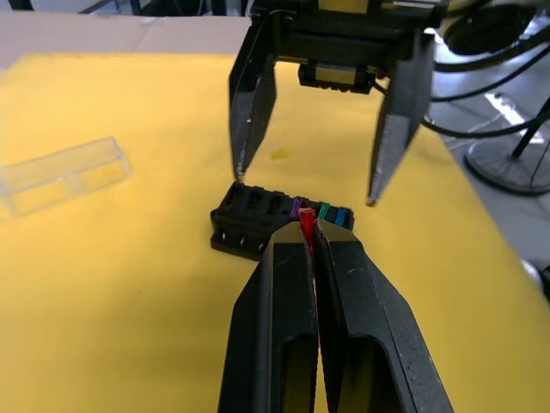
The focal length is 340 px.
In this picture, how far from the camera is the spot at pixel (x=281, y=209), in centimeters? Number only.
22.2
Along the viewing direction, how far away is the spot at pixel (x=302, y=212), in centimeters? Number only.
10.0
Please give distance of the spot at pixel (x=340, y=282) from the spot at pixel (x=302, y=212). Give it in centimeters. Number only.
3.5
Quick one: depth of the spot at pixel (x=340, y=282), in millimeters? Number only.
67
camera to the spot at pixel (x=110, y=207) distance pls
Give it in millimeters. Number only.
253
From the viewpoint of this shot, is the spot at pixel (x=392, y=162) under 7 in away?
Yep.
